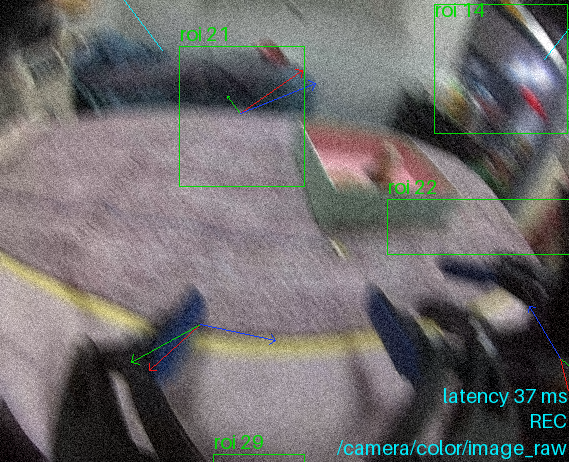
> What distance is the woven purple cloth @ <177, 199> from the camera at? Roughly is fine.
about 185 millimeters
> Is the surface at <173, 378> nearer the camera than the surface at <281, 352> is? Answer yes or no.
yes
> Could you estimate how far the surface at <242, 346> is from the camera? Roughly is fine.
about 119 millimeters
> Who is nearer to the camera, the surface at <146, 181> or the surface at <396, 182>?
the surface at <146, 181>
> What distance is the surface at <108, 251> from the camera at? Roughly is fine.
about 128 millimeters
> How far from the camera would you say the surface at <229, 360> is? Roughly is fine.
about 111 millimeters
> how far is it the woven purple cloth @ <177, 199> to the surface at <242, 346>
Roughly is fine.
about 140 millimeters
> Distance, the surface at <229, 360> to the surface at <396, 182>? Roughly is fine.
about 300 millimeters
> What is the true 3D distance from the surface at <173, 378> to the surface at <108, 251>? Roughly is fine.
about 105 millimeters
